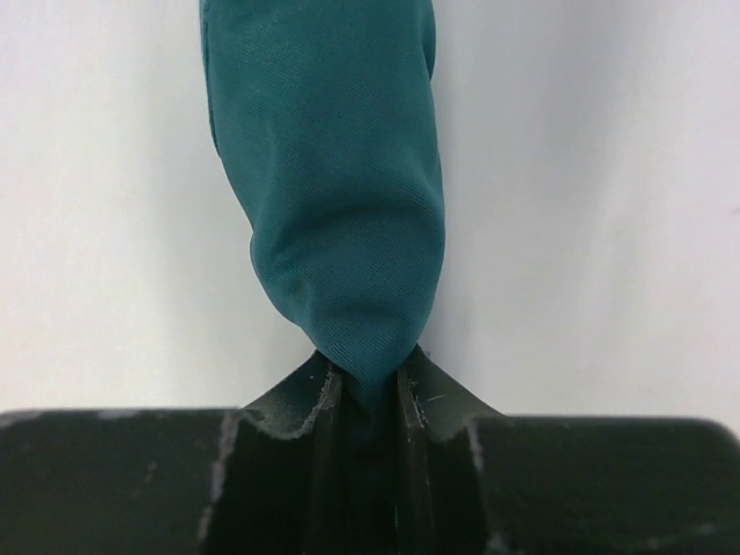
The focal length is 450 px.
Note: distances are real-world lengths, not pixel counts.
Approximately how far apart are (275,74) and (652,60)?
127 mm

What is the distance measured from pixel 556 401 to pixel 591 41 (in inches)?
5.42

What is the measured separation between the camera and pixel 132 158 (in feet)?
0.604

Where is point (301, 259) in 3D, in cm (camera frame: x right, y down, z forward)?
(-2.0, -0.4, 12.3)

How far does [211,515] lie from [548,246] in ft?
0.540

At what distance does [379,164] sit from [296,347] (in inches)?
4.08

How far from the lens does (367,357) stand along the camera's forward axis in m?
0.118

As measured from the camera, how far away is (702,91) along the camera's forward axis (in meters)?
0.154

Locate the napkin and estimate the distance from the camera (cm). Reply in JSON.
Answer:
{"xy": [337, 174], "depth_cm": 12.1}

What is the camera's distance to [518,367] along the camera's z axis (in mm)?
188

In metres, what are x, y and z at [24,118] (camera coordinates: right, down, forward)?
(-0.143, -0.064, 0.185)

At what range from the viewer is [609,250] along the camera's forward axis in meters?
0.171

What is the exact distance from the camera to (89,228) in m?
0.195

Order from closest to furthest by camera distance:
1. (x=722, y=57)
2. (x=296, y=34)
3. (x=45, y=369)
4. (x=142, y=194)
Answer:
1. (x=296, y=34)
2. (x=722, y=57)
3. (x=142, y=194)
4. (x=45, y=369)

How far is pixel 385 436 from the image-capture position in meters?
0.114

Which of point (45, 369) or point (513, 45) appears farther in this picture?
point (45, 369)

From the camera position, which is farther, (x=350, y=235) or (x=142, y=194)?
(x=142, y=194)

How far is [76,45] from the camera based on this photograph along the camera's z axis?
0.175 meters
